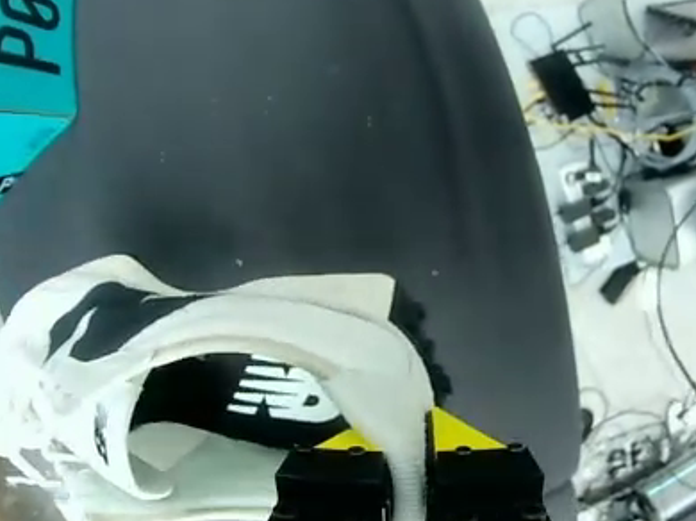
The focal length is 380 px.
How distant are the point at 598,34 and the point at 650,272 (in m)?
0.809

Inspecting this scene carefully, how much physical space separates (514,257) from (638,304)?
1118mm

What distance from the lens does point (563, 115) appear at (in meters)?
0.815

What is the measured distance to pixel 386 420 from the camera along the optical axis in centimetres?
9.2

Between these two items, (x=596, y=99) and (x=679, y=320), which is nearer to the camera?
(x=596, y=99)

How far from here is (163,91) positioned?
0.297 m

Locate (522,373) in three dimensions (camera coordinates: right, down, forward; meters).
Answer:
(0.160, 0.107, 0.315)

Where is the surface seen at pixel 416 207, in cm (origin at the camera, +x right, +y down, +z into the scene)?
(5.4, -4.2, 29.5)

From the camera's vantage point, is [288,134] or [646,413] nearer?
[288,134]

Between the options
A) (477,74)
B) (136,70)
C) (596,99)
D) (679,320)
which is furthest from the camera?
(679,320)

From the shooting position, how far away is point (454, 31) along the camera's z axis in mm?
263

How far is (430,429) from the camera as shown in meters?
0.094

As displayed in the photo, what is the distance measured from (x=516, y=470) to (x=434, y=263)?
0.240 meters

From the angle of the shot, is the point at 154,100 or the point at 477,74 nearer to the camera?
the point at 477,74

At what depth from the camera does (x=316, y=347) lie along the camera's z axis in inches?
4.01

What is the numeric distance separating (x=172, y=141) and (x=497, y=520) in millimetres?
350

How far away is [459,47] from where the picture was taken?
265mm

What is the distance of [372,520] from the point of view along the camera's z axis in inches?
2.59

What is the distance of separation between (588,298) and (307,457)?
3.998ft

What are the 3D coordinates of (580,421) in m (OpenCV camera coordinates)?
(0.245, 0.177, 0.322)

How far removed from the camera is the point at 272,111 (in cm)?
29.2

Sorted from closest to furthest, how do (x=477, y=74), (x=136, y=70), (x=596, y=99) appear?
(x=477, y=74) < (x=136, y=70) < (x=596, y=99)

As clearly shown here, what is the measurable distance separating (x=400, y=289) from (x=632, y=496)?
1.726m
